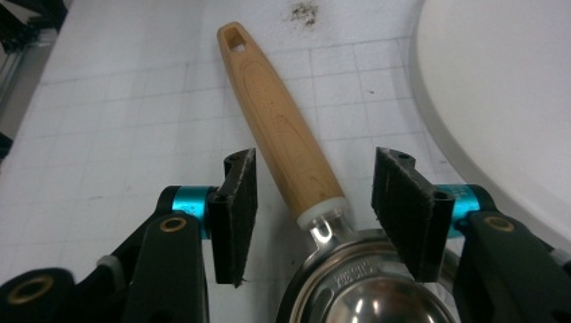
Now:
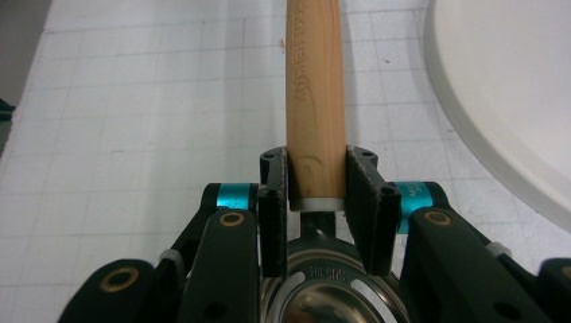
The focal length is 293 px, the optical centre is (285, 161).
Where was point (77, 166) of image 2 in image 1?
[55, 214]
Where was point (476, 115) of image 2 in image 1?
[468, 144]
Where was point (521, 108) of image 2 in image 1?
[520, 134]
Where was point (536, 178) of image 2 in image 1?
[545, 213]
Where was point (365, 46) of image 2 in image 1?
[348, 78]
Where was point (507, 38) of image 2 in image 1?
[496, 61]
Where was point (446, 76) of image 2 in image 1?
[433, 104]
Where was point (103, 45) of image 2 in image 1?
[91, 92]
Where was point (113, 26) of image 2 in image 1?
[103, 74]
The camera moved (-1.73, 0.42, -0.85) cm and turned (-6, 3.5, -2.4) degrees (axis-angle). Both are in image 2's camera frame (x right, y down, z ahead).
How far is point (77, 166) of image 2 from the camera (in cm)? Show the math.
In image 1: (55, 214)
Lens distortion: small
Without the rotation = (55, 214) rotated by (6, -3.5, 2.4) degrees = (26, 174)
Disparity in x = 26 - 77 = -51 px
Pixels from centre = 26 - 285 = -259 px
Depth = (focal length * move right - pixels from centre * move ahead) / disparity = (293 * (-1.73) - (-259) * (-0.85)) / (-51) = (-506.89 - 220.15) / (-51) = -727.04 / (-51) = 14.3 cm
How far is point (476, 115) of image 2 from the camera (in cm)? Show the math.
In image 1: (468, 144)
Lens distortion: small
Without the rotation = (468, 144) rotated by (6, -3.5, 2.4) degrees = (447, 121)
Disparity in x = 447 - 476 = -29 px
Pixels from centre = 447 - 285 = 162 px
Depth = (focal length * move right - pixels from centre * move ahead) / disparity = (293 * (-1.73) - 162 * (-0.85)) / (-29) = (-506.89 - (-137.7)) / (-29) = -369.19 / (-29) = 12.7 cm
